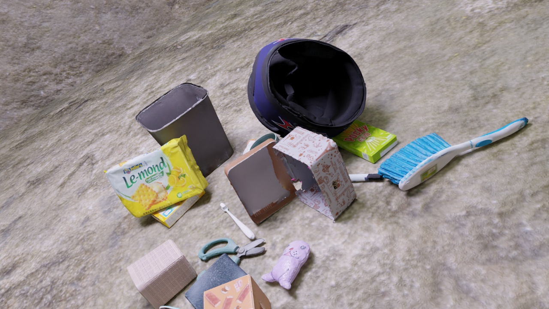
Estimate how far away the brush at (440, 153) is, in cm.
83.3
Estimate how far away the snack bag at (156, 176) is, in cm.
104.6
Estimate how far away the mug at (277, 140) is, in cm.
100.0
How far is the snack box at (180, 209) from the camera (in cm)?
108.8
